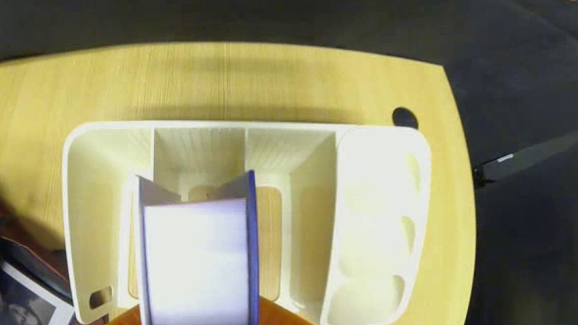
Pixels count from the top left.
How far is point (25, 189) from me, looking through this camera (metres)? ~0.355 m.
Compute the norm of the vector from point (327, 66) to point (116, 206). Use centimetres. ~41.1 cm.
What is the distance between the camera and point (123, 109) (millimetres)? ~422 mm.
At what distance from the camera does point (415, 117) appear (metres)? ~0.526 m.
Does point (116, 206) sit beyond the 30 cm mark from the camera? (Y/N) Y.
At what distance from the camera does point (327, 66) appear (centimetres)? ~51.4 cm.
